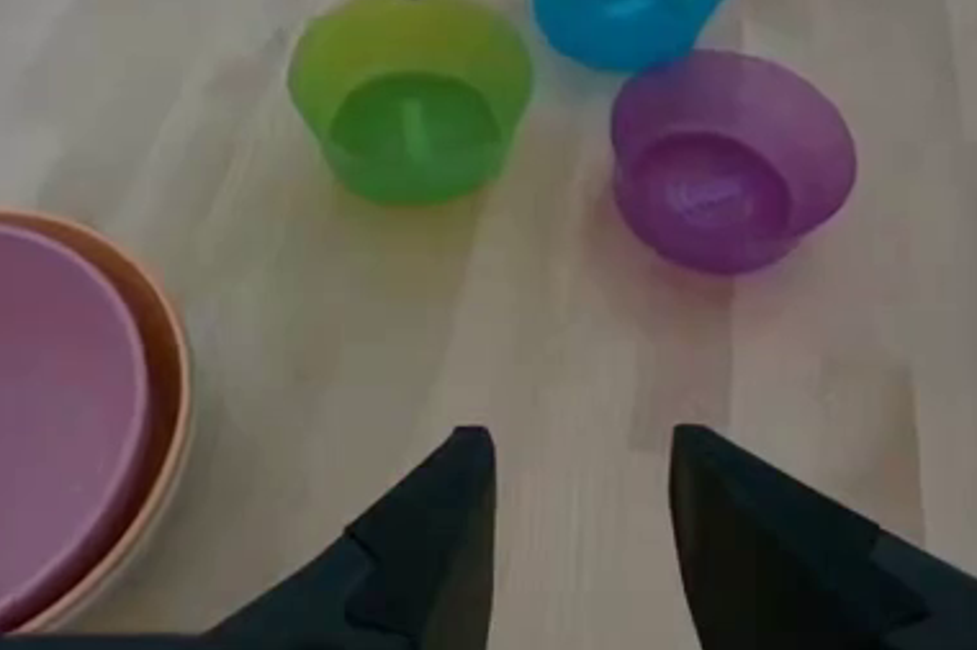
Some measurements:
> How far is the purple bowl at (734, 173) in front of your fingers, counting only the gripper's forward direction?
~0.347 meters
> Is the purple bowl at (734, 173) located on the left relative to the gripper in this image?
No
